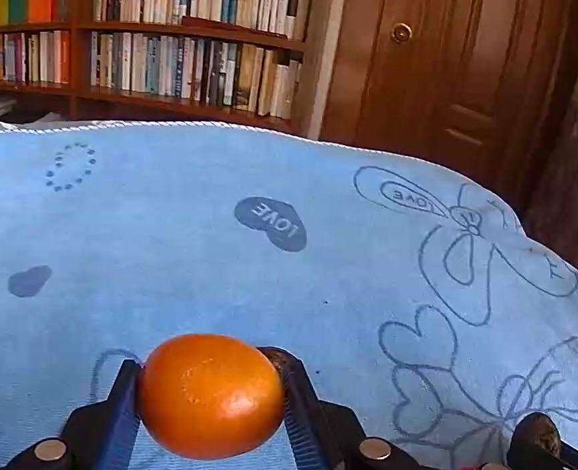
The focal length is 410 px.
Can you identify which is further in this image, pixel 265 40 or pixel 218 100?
pixel 218 100

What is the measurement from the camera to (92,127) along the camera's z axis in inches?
16.67

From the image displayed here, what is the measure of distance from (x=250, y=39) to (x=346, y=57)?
13.95 inches

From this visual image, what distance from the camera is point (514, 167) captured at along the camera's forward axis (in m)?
1.34

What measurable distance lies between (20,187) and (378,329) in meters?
0.34

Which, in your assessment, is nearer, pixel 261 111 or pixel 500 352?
pixel 500 352

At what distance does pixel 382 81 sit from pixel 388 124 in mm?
155

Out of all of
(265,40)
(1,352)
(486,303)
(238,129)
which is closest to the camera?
(1,352)

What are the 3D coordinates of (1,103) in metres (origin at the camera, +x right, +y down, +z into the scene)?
(-1.263, -0.640, 1.480)

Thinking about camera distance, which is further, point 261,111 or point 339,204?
point 261,111

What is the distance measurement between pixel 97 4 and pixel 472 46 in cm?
130.2

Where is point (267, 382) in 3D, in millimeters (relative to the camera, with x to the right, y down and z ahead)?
(-5, 39, 107)

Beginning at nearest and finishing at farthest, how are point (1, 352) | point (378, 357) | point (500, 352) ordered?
point (1, 352) → point (378, 357) → point (500, 352)

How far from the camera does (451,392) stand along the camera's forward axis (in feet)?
0.85

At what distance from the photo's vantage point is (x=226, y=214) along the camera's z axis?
373 mm

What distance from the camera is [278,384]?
109mm

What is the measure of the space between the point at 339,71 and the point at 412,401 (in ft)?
4.26

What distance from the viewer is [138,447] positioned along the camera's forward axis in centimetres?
17.9

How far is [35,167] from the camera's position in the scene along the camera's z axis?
0.36m

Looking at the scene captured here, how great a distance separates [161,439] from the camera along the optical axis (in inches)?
3.93

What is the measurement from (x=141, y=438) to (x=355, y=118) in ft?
4.51

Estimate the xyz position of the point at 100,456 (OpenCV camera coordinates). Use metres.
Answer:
(-0.035, 0.043, 0.066)

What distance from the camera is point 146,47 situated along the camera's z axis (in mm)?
1259
